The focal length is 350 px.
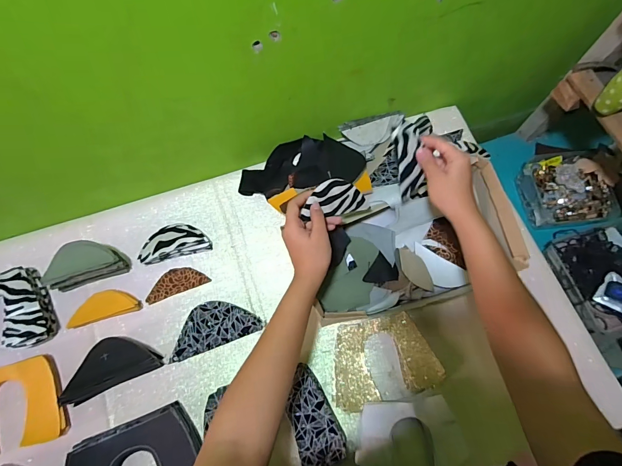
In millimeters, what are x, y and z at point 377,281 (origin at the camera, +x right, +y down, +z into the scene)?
(108, 79, 567)

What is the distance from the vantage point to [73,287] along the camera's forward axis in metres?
0.593

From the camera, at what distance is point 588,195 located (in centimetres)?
73.5

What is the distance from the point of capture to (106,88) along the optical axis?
1.365ft

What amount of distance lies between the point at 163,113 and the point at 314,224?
0.247 meters

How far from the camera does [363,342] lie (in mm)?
572

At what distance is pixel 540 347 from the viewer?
1.195 ft

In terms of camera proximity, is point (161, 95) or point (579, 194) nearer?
point (161, 95)

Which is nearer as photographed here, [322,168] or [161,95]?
[161,95]

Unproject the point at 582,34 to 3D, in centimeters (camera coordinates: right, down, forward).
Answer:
(52.2, -38.2, 66.5)

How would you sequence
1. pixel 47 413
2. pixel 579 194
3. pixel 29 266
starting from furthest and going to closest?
1. pixel 579 194
2. pixel 29 266
3. pixel 47 413

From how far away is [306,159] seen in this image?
64.9cm

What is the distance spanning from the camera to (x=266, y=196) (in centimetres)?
65.4

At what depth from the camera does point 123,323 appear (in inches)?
22.83

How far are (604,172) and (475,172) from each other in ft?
1.277

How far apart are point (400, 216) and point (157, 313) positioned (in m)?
0.441

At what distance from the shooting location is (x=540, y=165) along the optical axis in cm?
76.7

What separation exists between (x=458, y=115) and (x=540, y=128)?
270 mm

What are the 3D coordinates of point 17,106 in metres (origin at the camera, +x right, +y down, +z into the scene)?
(-0.358, -0.154, 0.423)

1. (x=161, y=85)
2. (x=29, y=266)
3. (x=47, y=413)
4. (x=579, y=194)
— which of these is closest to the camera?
(x=161, y=85)

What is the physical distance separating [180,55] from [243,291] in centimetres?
37.3

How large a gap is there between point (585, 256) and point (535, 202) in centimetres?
14.3

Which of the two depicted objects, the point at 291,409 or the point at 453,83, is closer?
the point at 291,409
